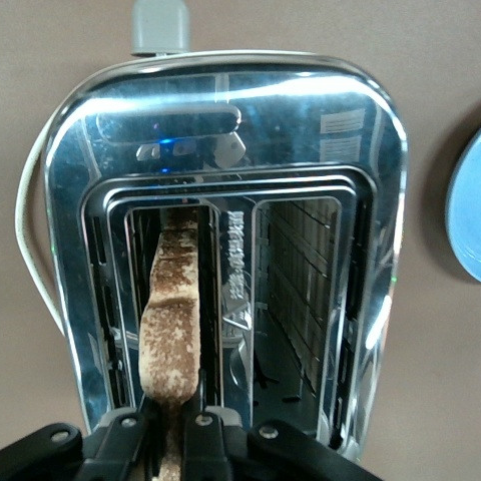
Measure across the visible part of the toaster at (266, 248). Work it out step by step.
Physical size ~ 15.3 cm
Endpoints: (48, 224), (395, 263)
Apparent size = sqrt((395 - 48)**2 + (263 - 224)**2) = 349 px
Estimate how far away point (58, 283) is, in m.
0.165
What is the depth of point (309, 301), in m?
0.205
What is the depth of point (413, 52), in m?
0.317
